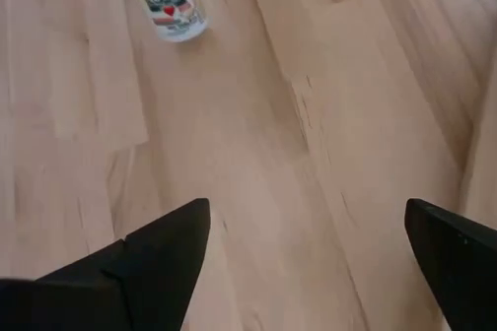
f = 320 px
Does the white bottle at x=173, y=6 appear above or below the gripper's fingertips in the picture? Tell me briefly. In the picture, the white bottle at x=173, y=6 is above the gripper's fingertips.
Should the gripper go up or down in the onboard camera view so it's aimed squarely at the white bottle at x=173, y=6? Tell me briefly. Up from the camera's view.
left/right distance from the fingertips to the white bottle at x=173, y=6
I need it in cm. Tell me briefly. Approximately 10.1 cm left.
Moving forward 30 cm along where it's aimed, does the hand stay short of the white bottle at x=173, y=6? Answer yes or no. No
